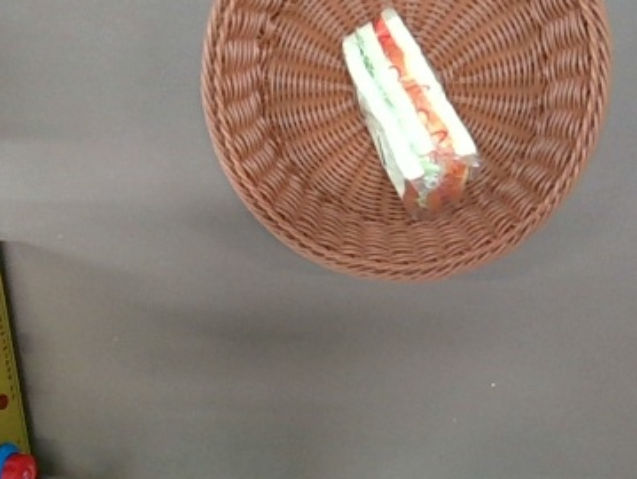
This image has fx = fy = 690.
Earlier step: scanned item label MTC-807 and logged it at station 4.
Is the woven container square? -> No, it's round.
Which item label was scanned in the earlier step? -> The scanned item label was MTC-807.
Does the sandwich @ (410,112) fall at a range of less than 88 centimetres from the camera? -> yes
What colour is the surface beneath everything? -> The surface is grey.
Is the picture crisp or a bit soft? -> A bit soft and grainy.
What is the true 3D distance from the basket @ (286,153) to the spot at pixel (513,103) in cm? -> 18.4 centimetres
